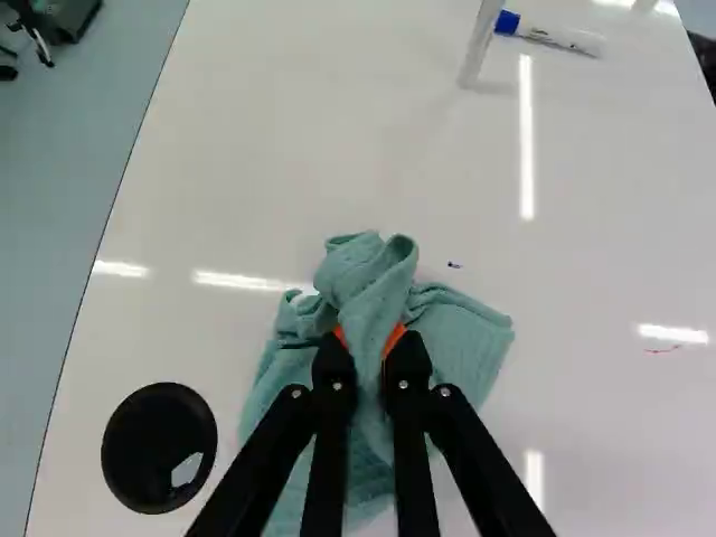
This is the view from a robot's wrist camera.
**Depth reading at the black grommet at (160, 449)?**
Close to 19.3 cm.

**How much distance separates the camera from the surface at (471, 220)?**
It's about 23.5 cm away.

**Relative to the camera, is the surface at (172, 179) farther off than the surface at (163, 380)?**
yes

**Which one is deeper in the image, the surface at (145, 477) or the surface at (509, 22)?**
The surface at (509, 22) is deeper.

**The surface at (314, 250) — depth?**
About 23.0 cm from the camera.

**depth from camera for the surface at (216, 385)**
Roughly 20.5 cm from the viewpoint.

**How much is the distance from the black grommet at (160, 449) to the surface at (314, 250)?**
Roughly 18.9 cm in a straight line.

